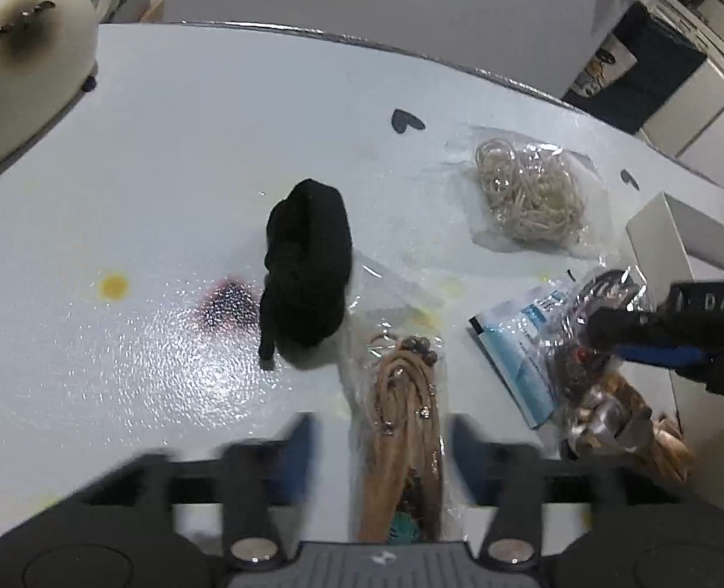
Operator: What's the depth to the brown packet @ (407,422)? No need to be exact.
Robot: 6 inches
Operator: From the camera, how far is the spot at pixel (683,452)? No need to be exact.
Robot: 8 inches
Operator: depth of the table @ (151,160)
No need to be exact.
Robot: 9 inches
Operator: Which one is more in the foreground, the spot at pixel (664,91) or the spot at pixel (683,417)?
Robot: The spot at pixel (683,417)
Operator: The spot at pixel (92,210) is less than 3 inches from camera, true?
Robot: No
Operator: depth of the spot at pixel (486,80)
No need to be exact.
Robot: 15 inches
